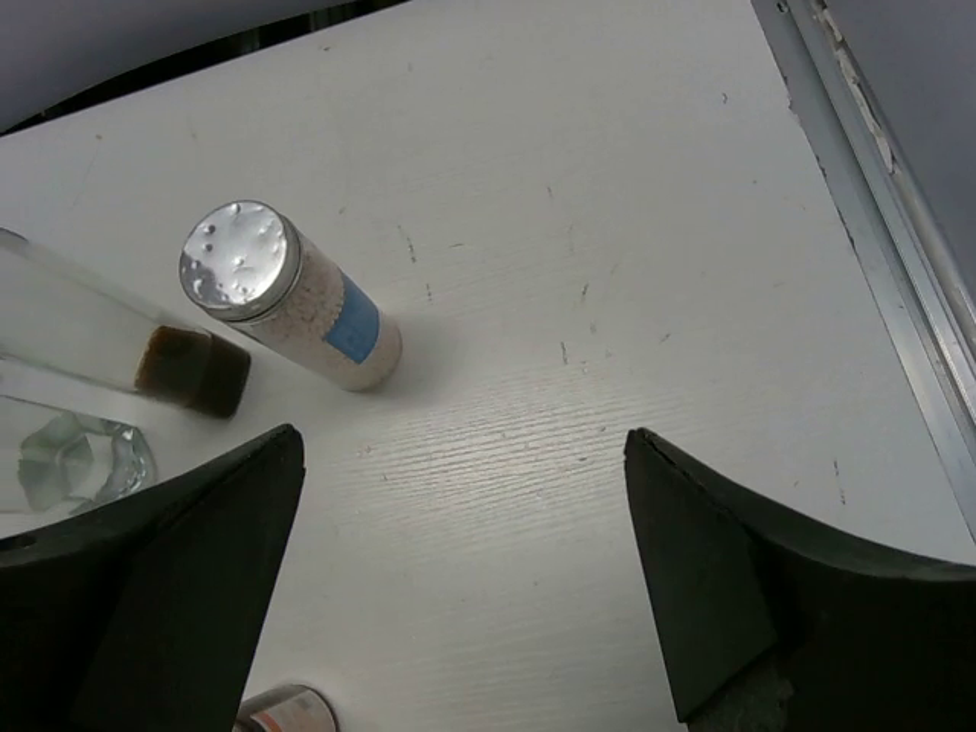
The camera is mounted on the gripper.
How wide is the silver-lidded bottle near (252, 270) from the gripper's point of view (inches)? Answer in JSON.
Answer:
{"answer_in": 2.1}
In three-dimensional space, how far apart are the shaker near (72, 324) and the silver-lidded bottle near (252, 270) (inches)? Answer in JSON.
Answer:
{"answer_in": 4.2}
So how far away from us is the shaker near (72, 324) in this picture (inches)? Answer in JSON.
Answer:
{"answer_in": 11.7}
